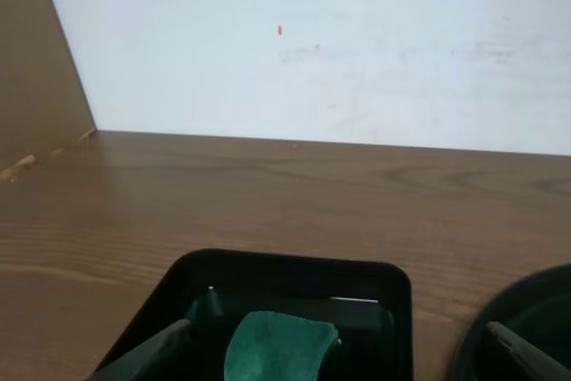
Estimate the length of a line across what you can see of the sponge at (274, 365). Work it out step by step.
Actual size ≈ 6.1 cm
Endpoints: (224, 365), (321, 365)
Size in the image = 321 − 224 = 97 px
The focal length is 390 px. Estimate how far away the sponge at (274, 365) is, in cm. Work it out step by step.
Distance from the camera = focal length × actual size / size in the image = 390 × 6.1 / 97 = 24.5 cm
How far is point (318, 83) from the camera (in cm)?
59.5
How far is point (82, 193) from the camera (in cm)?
49.8
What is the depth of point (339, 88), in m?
0.595
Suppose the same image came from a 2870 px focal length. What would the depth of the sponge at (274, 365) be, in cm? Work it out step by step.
Distance from the camera = focal length × actual size / size in the image = 2870 × 6.1 / 97 = 180.5 cm
